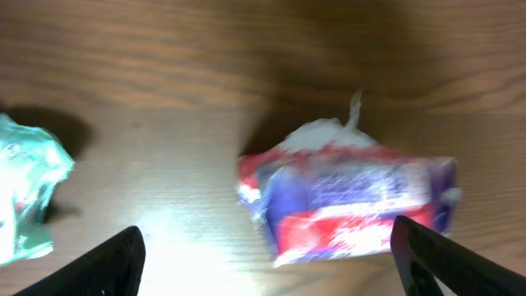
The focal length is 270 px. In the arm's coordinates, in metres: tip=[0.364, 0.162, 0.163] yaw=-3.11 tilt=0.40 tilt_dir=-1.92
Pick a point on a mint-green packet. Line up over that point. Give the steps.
Mint-green packet: pixel (37, 163)
Going straight down, the gripper lands at: (234, 171)
Error right in the picture ~ -0.154 m
Error up in the picture ~ 0.015 m
Picture right, in the arm's axes = (cos(yaw), sin(yaw)) = (cos(-3.11), sin(-3.11)) = (-1.000, -0.032)
Picture up, in the arm's axes = (-sin(yaw), cos(yaw)) = (0.032, -1.000)
Move = error right * picture right + error up * picture up = -0.154 * (-1.000, -0.032) + 0.015 * (0.032, -1.000) = (0.154, -0.010) m
Target = tip + move = (0.364, 0.162) + (0.154, -0.010) = (0.518, 0.152) m
Length of the move = sqrt(0.154**2 + (-0.010)**2) = 0.154 m
Lined up before the move (within 0.02 m)? 0.154 >= 0.02, so no
